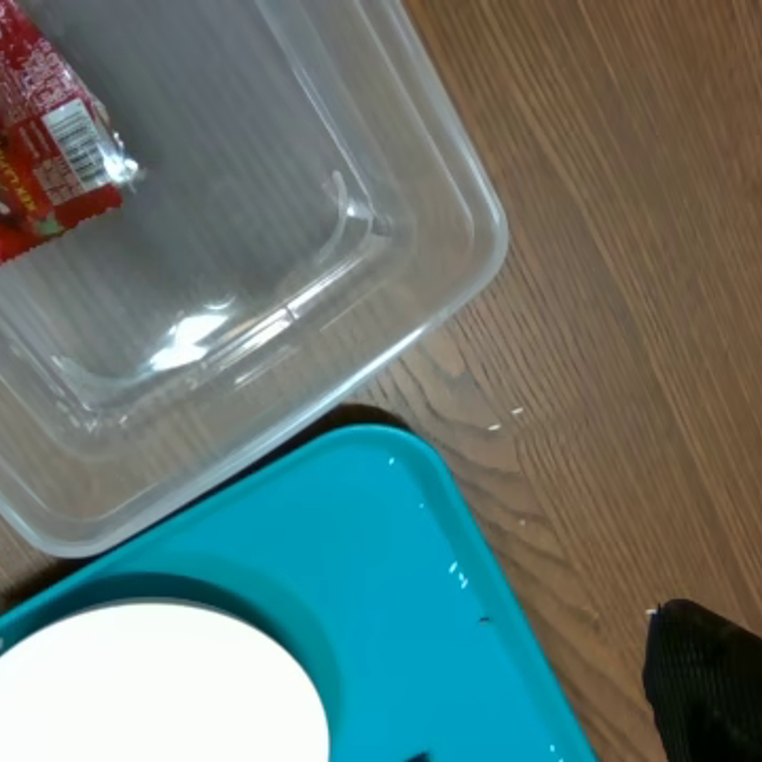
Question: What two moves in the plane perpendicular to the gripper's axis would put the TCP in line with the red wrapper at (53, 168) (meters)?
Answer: 0.102 m to the left, then 0.031 m up.

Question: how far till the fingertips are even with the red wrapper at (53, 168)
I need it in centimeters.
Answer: 19.9 cm.

